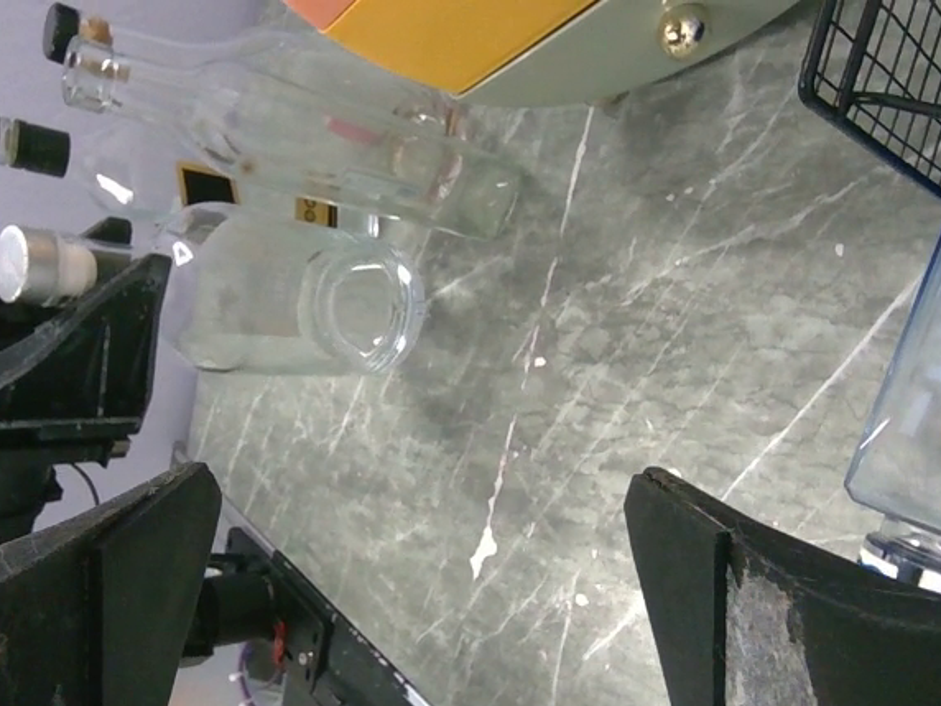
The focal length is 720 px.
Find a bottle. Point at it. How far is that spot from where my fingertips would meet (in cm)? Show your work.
Where the fingertips would meet: at (421, 481), depth ≈ 14.9 cm
Bottle: at (283, 135), depth ≈ 37.5 cm
Ahead = object depth - fingertip depth = 37.5 - 14.9 = 22.6 cm
Right of the fingertips ≈ -8.1 cm
Down from the fingertips ≈ -15.4 cm
Total distance = √(ahead² + right² + down²) = √(22.6² + (-8.1)² + (-15.4)²) = 28.5 cm
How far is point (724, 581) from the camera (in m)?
0.097
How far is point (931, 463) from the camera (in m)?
0.217
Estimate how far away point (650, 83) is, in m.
0.365
